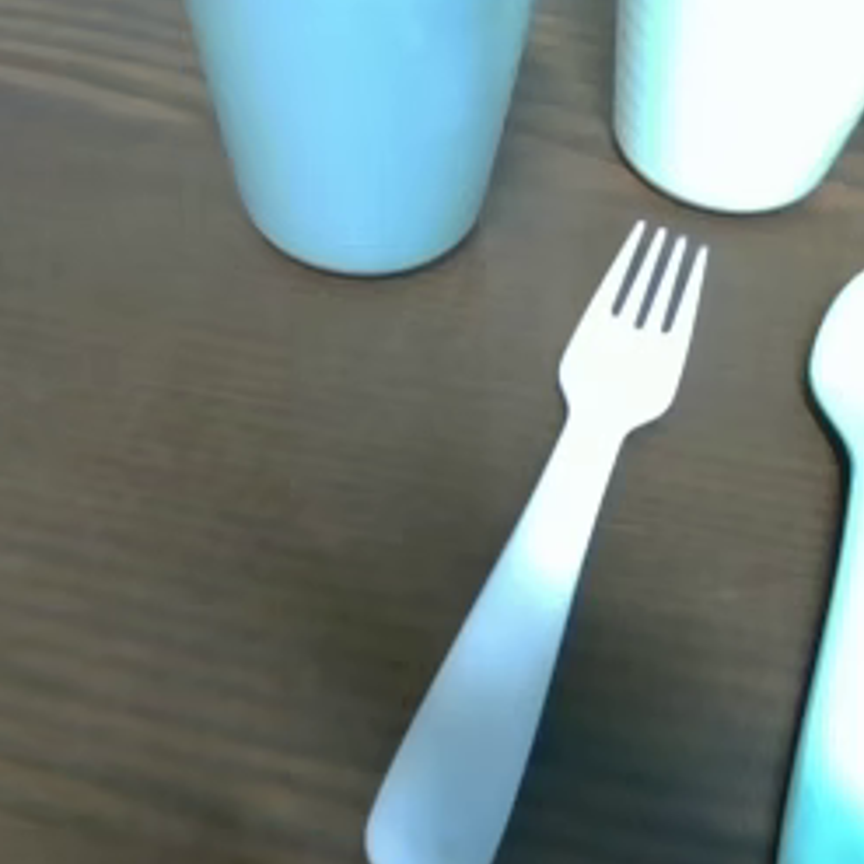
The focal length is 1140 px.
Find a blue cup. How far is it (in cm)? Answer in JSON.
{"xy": [362, 26], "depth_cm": 19.7}
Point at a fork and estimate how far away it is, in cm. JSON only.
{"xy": [438, 813], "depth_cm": 19.4}
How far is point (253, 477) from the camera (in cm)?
23.0
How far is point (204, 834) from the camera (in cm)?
19.1
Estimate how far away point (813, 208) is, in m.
0.29
